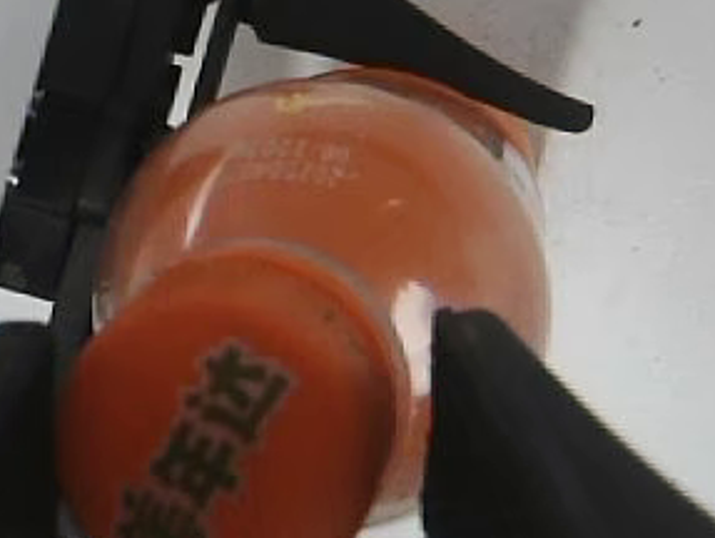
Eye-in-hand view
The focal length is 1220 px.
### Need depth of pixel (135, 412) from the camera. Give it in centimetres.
Roughly 10.4 cm.

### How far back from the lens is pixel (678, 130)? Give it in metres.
It's 0.329 m away.

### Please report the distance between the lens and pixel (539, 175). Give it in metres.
Around 0.337 m.

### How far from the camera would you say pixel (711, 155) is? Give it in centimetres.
About 32.9 cm from the camera.

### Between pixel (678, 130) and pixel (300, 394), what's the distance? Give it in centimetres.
The distance is about 24.7 cm.

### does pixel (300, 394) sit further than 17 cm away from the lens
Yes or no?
No.

